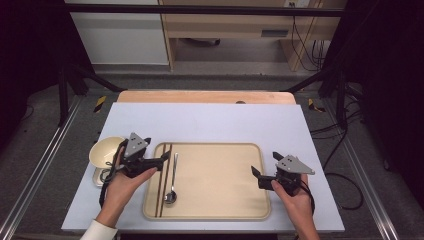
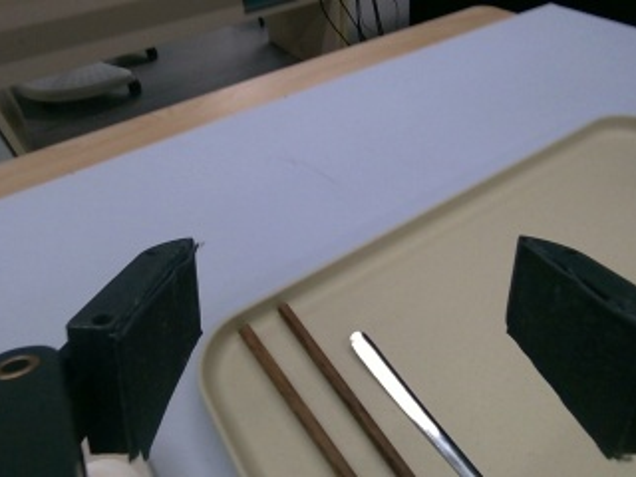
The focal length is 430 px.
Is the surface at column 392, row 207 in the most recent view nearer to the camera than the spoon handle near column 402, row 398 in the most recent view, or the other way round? the spoon handle near column 402, row 398 in the most recent view
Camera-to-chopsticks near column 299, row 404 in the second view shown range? 193 millimeters
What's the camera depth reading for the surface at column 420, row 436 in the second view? 187 millimeters
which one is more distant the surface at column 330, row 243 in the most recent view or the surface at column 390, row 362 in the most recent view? the surface at column 330, row 243 in the most recent view
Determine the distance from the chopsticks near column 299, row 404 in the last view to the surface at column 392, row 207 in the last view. 152 millimeters
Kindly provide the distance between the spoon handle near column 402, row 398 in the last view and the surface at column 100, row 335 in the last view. 164 millimeters
